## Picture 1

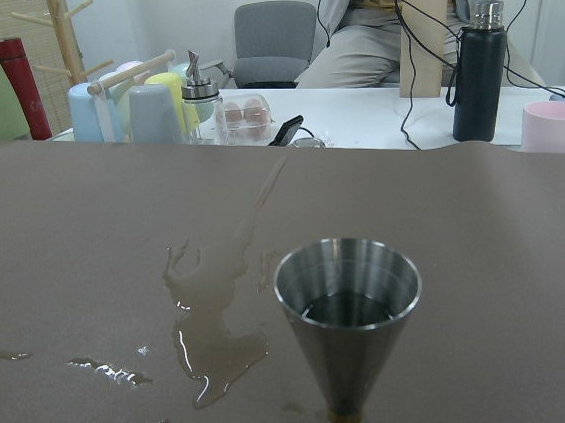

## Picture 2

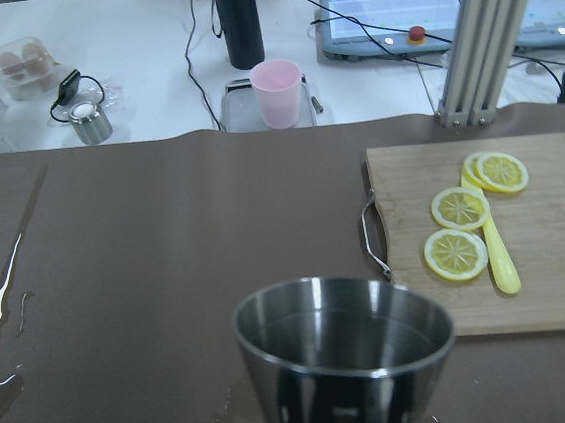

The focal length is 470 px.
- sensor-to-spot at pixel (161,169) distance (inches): 24
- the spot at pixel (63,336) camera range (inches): 18
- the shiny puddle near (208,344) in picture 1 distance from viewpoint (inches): 11
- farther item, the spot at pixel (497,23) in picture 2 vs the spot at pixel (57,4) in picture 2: spot at pixel (57,4) in picture 2
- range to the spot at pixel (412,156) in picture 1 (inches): 20
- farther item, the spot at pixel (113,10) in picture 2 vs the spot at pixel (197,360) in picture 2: spot at pixel (113,10) in picture 2
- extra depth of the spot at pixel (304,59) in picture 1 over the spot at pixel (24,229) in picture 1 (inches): 70
